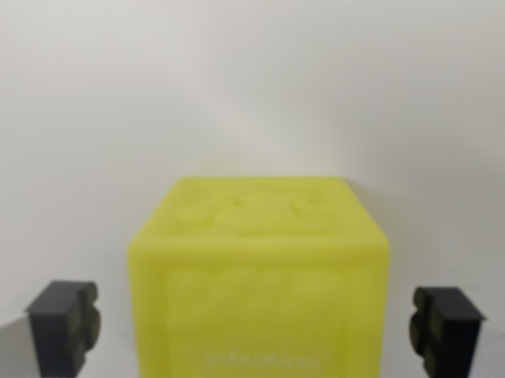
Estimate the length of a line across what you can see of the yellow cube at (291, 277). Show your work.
Physical span ≈ 5.5 cm
Endpoints: (130, 277), (387, 277)
Span in the image = 387 − 130 = 257 px
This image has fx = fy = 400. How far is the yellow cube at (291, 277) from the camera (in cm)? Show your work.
Depth = focal length × physical span / span in the image = 400 × 5.5 / 257 = 8.6 cm
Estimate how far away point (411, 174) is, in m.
0.133
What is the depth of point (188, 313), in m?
0.087
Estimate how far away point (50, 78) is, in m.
0.125
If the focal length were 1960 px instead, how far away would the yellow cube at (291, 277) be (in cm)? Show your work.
Depth = focal length × physical span / span in the image = 1960 × 5.5 / 257 = 41.9 cm
